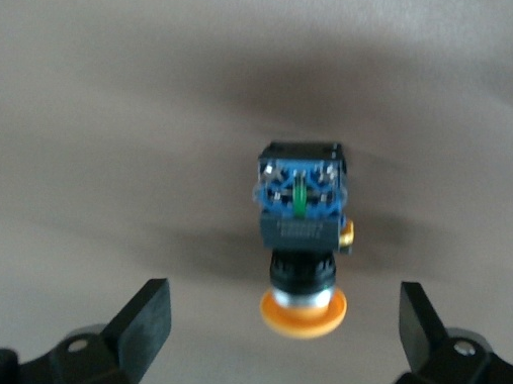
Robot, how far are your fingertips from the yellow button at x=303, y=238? 2.4 cm.
